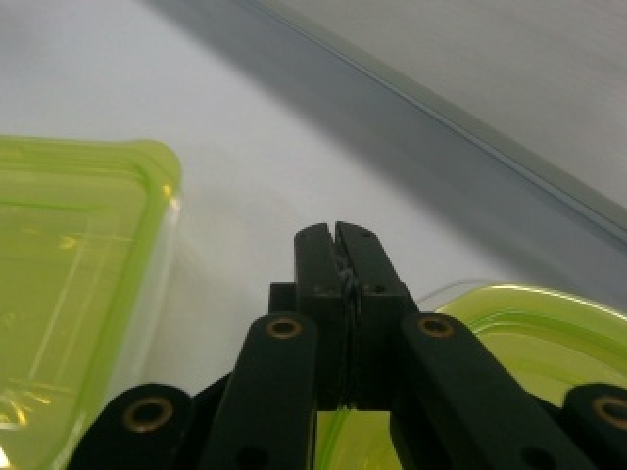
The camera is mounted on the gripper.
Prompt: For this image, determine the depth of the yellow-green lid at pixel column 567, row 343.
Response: 14.3 cm

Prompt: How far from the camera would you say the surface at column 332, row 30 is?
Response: 21.7 cm

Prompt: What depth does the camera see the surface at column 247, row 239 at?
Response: 18.2 cm

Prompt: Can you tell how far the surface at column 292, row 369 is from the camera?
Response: 6.1 cm

